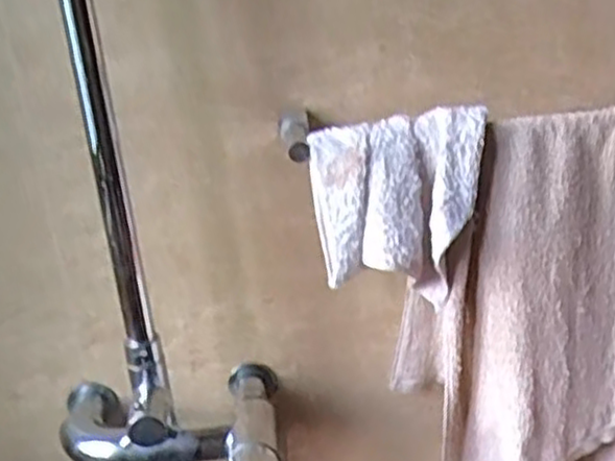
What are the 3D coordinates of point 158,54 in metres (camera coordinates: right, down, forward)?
(-0.112, -0.133, 0.632)

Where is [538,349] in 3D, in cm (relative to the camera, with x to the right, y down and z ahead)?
(20.1, 10.4, 66.7)

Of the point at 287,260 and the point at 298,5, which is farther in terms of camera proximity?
the point at 287,260

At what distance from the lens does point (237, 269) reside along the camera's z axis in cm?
71.3

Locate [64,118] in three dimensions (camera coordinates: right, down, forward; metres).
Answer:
(-0.186, -0.085, 0.644)

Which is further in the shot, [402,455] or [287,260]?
[402,455]

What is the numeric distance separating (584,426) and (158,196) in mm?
436

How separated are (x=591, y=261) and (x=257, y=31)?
1.096 ft

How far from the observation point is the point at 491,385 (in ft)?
2.263

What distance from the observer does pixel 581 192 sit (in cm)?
63.7

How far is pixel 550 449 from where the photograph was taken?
69.3cm

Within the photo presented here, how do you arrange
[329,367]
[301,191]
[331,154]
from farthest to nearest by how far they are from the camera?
1. [329,367]
2. [301,191]
3. [331,154]

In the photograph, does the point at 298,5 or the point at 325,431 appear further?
the point at 325,431

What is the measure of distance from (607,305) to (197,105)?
38.9 centimetres

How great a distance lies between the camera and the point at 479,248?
64.4 centimetres

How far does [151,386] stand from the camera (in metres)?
0.631

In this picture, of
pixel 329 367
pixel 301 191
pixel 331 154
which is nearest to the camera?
pixel 331 154

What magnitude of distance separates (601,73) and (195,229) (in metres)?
0.378

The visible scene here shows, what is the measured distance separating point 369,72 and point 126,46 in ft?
0.617

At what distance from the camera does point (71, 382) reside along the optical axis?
725 mm

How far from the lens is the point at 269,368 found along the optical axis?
0.750 meters

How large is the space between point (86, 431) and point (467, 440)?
0.346 m

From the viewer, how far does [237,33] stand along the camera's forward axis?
63.6cm
